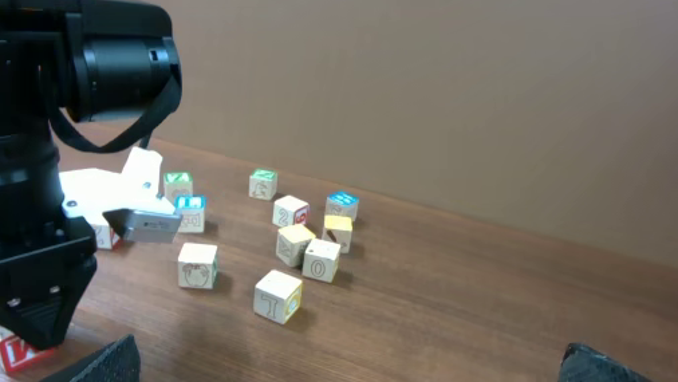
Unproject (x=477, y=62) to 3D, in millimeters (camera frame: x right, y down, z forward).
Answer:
(174, -161, 543)

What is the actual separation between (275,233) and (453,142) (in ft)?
0.887

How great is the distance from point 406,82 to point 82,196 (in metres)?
0.417

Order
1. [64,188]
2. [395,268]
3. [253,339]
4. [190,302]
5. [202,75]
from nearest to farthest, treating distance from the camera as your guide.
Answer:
[64,188]
[253,339]
[190,302]
[395,268]
[202,75]

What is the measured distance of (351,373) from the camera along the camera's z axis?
32.5 cm

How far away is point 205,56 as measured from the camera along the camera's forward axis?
0.652m

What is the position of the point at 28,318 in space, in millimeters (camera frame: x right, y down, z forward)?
(-191, 79, 268)

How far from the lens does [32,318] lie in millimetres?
271

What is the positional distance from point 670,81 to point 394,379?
462mm

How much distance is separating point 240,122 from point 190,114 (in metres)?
0.087

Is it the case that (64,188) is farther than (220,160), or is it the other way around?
(220,160)

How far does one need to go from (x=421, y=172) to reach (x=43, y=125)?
467 mm

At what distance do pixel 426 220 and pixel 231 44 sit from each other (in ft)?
1.224

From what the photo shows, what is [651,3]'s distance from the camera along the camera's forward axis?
0.469 m

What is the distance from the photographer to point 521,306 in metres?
0.430

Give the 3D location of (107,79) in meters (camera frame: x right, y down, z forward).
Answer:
(-0.123, -0.059, 0.235)

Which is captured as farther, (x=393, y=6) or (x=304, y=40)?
(x=304, y=40)

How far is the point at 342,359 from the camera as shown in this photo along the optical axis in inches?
13.24

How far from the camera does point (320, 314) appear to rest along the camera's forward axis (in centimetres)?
38.3

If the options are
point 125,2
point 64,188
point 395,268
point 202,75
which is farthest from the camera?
point 202,75

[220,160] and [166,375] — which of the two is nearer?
[166,375]

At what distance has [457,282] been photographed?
0.456 meters

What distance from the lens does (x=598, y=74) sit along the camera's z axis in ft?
1.663
